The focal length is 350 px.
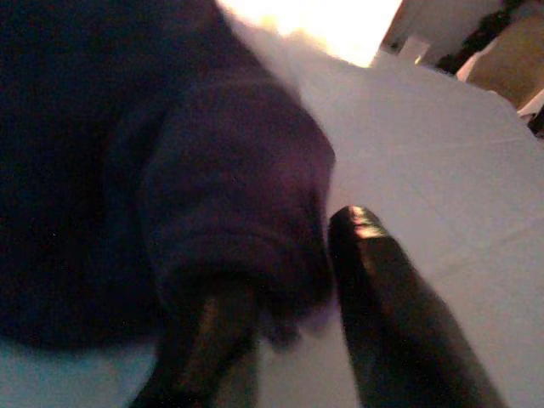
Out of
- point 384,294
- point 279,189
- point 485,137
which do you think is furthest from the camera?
point 485,137

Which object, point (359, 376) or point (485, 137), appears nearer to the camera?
point (359, 376)

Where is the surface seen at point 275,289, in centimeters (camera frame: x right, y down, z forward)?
(0.1, 1.7, 6.8)

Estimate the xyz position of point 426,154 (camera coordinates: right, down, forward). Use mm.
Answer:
(161, -48, 354)

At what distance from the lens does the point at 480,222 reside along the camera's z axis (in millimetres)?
283

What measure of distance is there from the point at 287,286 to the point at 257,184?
2.4 cm

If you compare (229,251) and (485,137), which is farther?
(485,137)

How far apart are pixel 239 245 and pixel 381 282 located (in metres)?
0.027

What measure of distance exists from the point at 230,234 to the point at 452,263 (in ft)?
0.700

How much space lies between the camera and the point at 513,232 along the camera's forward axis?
0.288m

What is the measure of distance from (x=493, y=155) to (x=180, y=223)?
0.448 metres

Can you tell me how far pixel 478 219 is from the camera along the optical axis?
0.285 meters

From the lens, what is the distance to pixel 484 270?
9.35 inches

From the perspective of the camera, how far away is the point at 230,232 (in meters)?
0.068

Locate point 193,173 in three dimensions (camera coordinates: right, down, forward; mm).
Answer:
(-17, -6, 76)

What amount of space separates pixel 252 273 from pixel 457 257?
22.2 centimetres

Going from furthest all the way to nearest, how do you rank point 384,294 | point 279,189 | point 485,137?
1. point 485,137
2. point 279,189
3. point 384,294

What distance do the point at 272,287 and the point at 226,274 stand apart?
0.40 inches

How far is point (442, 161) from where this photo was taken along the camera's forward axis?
0.354 m

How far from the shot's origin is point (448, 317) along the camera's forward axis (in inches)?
2.40

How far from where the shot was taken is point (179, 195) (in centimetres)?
7.6

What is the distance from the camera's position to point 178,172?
77 millimetres
